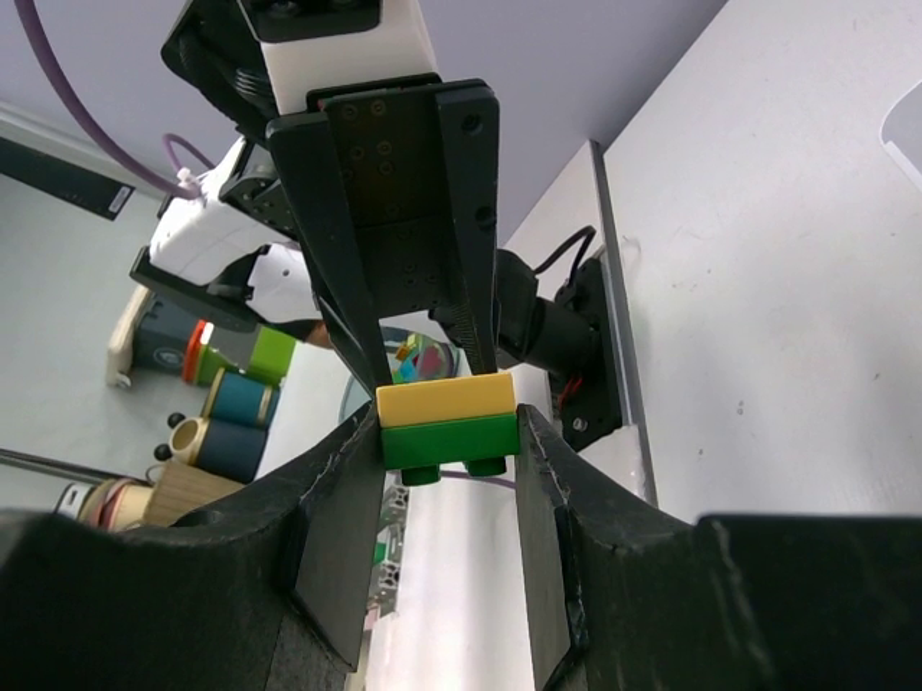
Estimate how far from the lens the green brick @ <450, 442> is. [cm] about 13.2 centimetres
